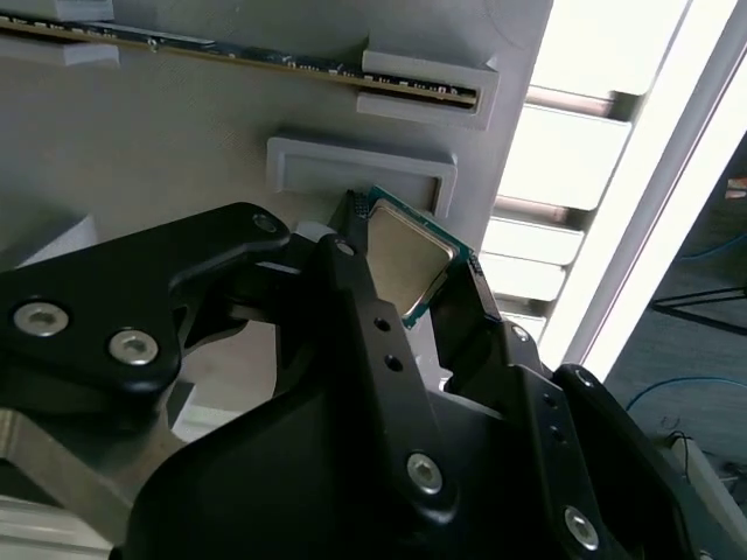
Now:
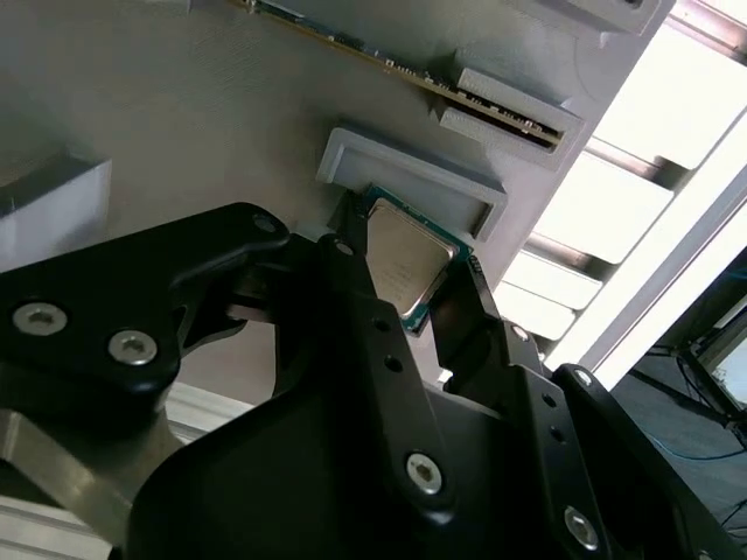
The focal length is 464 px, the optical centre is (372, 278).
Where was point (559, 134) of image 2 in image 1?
[477, 93]
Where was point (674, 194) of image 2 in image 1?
[631, 124]
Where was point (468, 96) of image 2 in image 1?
[375, 77]
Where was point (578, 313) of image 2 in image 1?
[567, 268]
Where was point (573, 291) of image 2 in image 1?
[557, 247]
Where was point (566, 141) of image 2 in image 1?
[486, 98]
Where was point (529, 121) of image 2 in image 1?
[442, 87]
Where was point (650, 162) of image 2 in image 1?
[604, 98]
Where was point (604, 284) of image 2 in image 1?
[585, 233]
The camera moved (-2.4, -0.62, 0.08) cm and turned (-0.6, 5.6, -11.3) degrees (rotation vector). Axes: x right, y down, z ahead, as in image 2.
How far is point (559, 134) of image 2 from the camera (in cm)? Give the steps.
In image 1: (477, 93)
Lens distortion: small
Without the rotation = (477, 93) rotated by (0.6, -5.6, 11.3) degrees = (465, 111)
Disparity in x = 465 - 559 = -94 px
Pixels from centre = 465 - 372 = 93 px
Depth = (focal length * move right - pixels from centre * move ahead) / disparity = (464 * (-2.4) - 93 * 0.08) / (-94) = (-1113.6 - 7.44) / (-94) = -1121.04 / (-94) = 11.9 cm
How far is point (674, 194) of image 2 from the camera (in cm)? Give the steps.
In image 1: (631, 124)
Lens distortion: small
Without the rotation = (631, 124) rotated by (0.6, -5.6, 11.3) degrees = (599, 173)
Disparity in x = 599 - 674 = -75 px
Pixels from centre = 599 - 372 = 227 px
Depth = (focal length * move right - pixels from centre * move ahead) / disparity = (464 * (-2.4) - 227 * 0.08) / (-75) = (-1113.6 - 18.16) / (-75) = -1131.76 / (-75) = 15.1 cm
